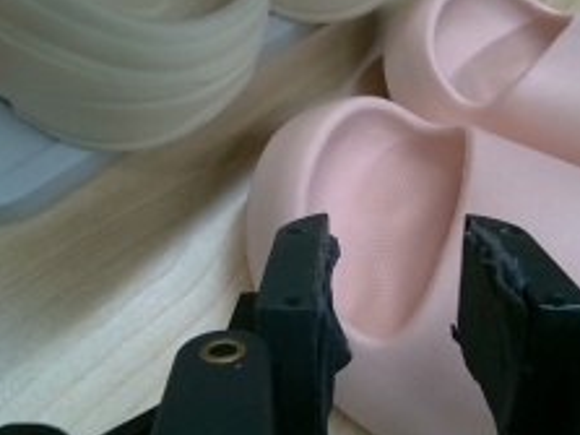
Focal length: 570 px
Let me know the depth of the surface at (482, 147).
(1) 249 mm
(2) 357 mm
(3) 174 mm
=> 3
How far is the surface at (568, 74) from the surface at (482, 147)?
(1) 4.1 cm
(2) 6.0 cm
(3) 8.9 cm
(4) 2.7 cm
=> 2
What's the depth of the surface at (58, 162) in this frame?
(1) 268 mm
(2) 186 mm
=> 2
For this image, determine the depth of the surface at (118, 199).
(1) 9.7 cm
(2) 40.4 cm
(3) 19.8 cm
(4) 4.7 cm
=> 3
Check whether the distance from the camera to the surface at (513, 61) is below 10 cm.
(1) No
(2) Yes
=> 1
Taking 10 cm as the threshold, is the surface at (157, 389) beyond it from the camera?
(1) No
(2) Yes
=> 2
